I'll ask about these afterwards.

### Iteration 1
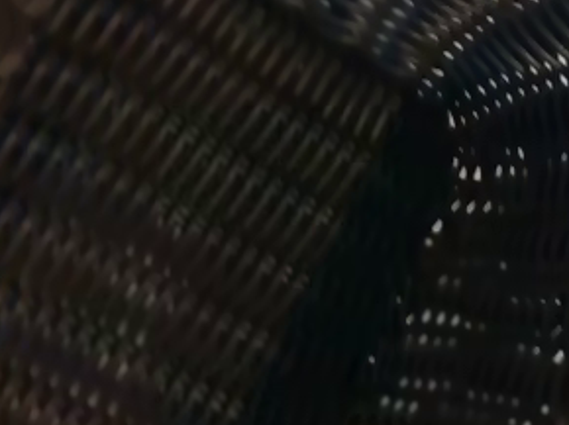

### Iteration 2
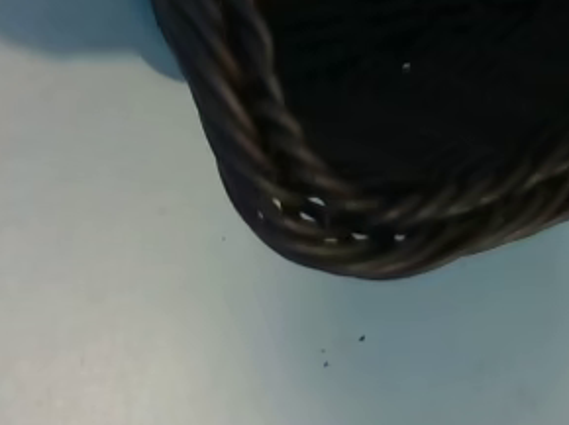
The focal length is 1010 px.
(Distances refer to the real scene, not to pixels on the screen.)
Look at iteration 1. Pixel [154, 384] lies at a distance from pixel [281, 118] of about 0.07 m.

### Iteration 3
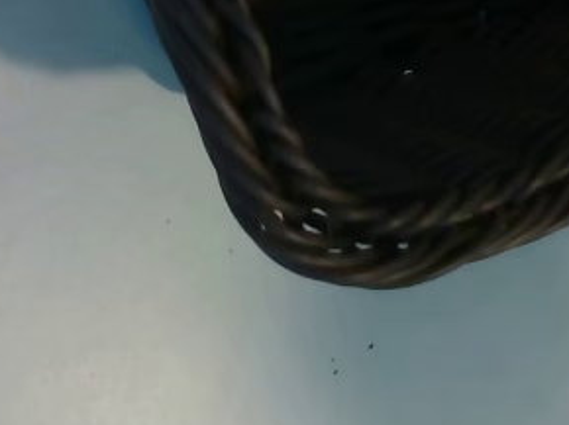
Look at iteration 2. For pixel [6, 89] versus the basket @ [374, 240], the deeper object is pixel [6, 89].
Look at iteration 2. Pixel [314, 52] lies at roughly 0.22 m from the camera.
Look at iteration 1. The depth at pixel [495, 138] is 0.24 m.
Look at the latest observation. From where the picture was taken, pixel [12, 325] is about 0.22 m away.
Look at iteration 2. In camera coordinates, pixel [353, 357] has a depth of 0.25 m.
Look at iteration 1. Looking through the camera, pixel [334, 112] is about 0.25 m away.
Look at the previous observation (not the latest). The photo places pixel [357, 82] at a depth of 0.23 m.
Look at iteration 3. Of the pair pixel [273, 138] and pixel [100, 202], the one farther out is pixel [100, 202].
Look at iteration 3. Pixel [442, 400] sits 0.26 m from the camera.
